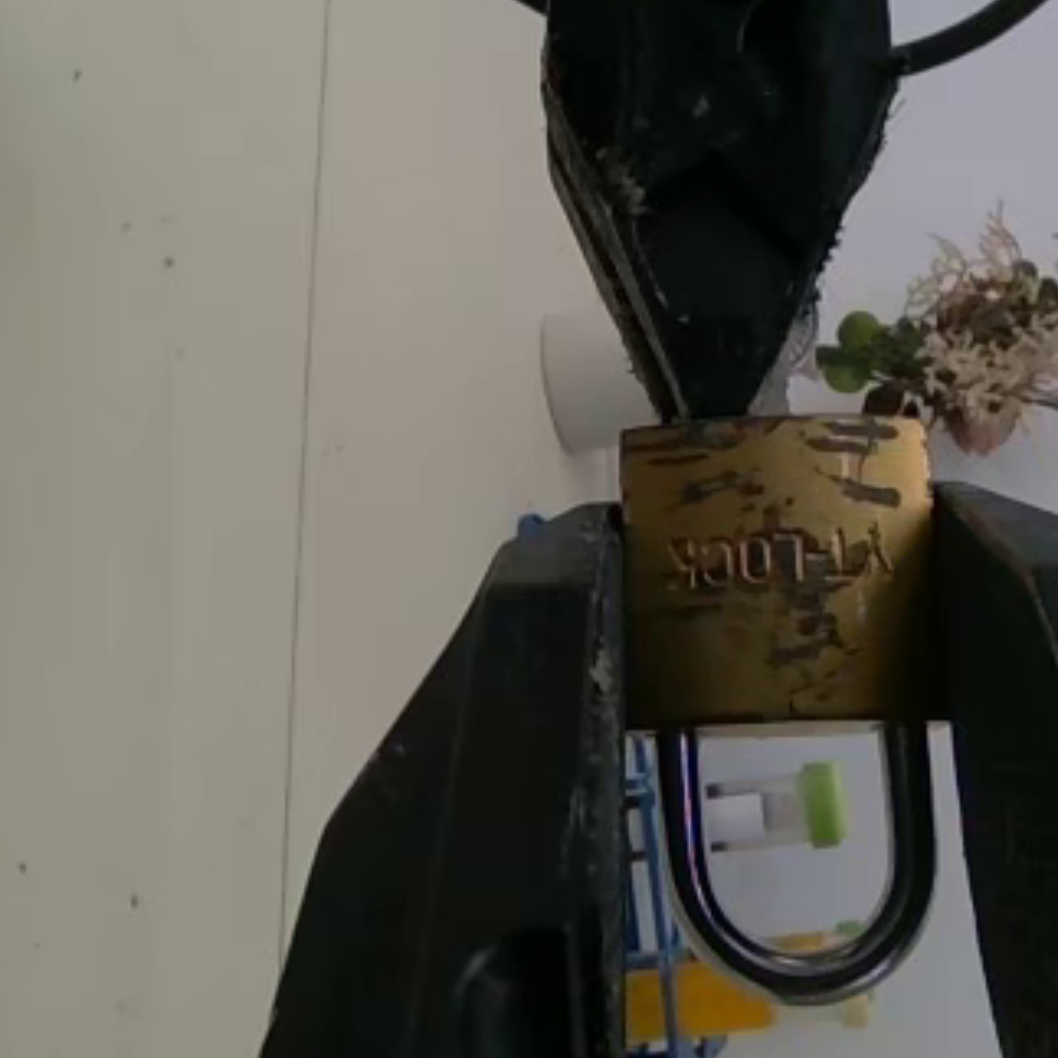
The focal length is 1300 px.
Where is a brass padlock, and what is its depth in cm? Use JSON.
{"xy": [777, 532], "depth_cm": 9.6}
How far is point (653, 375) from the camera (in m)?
0.111
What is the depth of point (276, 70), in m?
0.368
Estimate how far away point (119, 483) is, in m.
0.266
